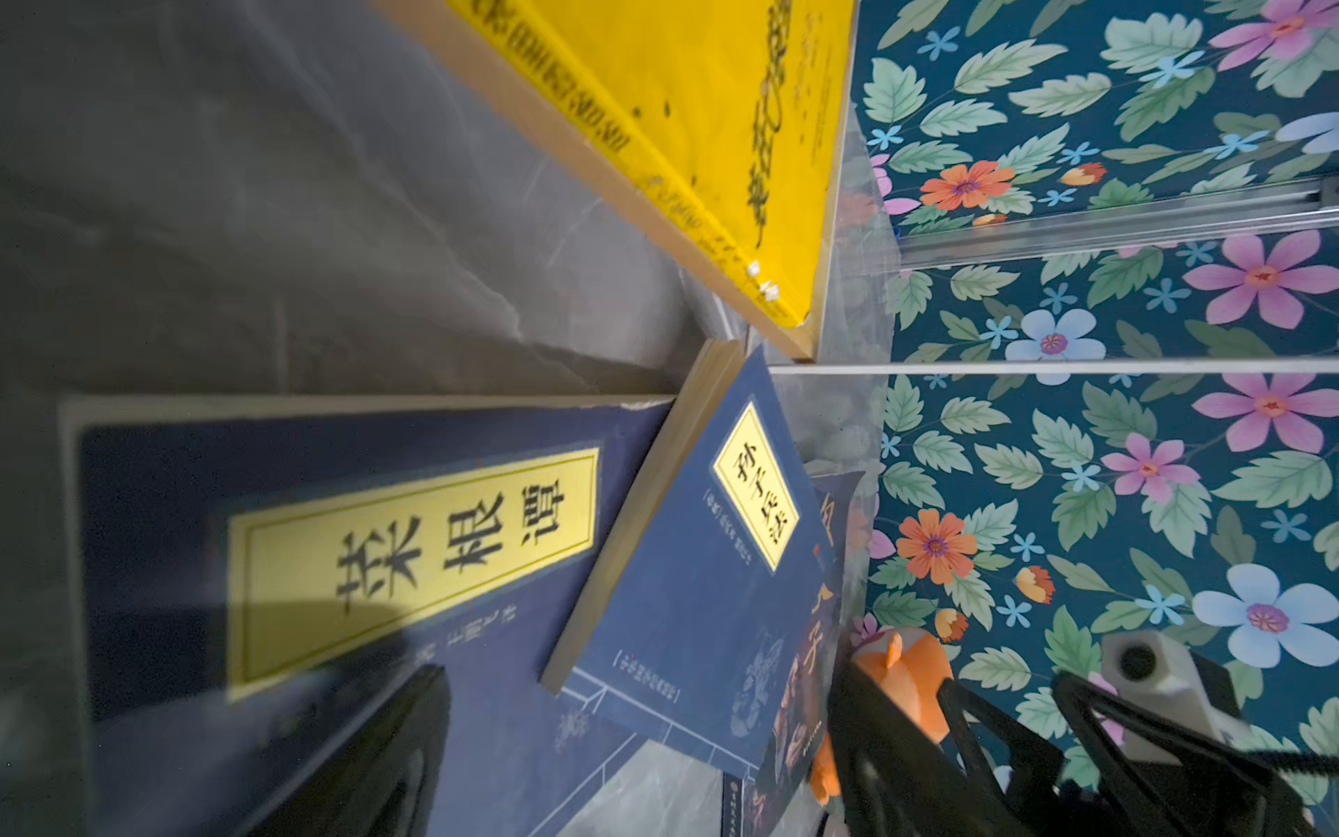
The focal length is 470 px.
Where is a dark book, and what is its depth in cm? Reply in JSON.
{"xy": [690, 617], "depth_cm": 18.4}
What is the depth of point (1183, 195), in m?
0.49
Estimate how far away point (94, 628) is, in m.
0.06
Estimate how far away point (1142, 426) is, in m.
0.51
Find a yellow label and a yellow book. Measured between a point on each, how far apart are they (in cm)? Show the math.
Yellow label: at (346, 568), depth ≈ 8.5 cm
Yellow book: at (699, 91), depth ≈ 11.1 cm
Offset in the image plane ≈ 12.0 cm
Depth offset = 11.1 - 8.5 = 2.6 cm
Total distance = √(offset in the image plane² + depth offset²) = √(12.0² + 2.6²) = 12.3 cm
